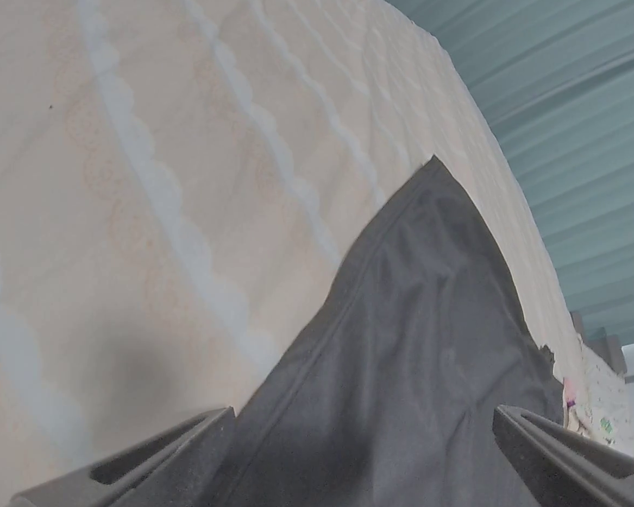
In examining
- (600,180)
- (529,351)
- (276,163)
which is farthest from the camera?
(600,180)

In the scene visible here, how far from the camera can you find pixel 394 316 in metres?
0.174

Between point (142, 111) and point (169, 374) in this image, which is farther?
point (142, 111)

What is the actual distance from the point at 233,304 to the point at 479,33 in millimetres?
1751

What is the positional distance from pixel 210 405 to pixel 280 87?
0.668 ft

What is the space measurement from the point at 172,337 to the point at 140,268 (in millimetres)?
29

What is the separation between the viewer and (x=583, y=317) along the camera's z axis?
4.192ft

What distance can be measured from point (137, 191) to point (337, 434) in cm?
14.2

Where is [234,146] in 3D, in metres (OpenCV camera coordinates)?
(-0.046, -0.058, 0.151)

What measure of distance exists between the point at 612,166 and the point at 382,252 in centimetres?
164.5

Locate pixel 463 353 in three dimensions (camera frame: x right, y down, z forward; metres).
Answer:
(0.127, 0.087, 0.216)

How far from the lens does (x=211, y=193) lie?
13.3 centimetres

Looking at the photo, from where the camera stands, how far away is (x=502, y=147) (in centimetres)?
126.9

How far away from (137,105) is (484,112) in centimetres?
163.7

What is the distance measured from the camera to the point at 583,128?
0.957 m

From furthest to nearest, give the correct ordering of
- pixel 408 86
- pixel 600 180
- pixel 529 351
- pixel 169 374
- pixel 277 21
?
1. pixel 600 180
2. pixel 408 86
3. pixel 529 351
4. pixel 277 21
5. pixel 169 374

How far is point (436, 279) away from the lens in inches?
8.57

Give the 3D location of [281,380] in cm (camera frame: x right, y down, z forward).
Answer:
(-1.7, 5.6, 11.9)

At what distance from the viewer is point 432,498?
0.138 m

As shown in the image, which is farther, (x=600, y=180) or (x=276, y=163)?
(x=600, y=180)

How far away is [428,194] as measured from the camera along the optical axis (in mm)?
254

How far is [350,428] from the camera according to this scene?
0.126 metres

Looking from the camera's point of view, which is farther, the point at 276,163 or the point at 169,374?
the point at 276,163
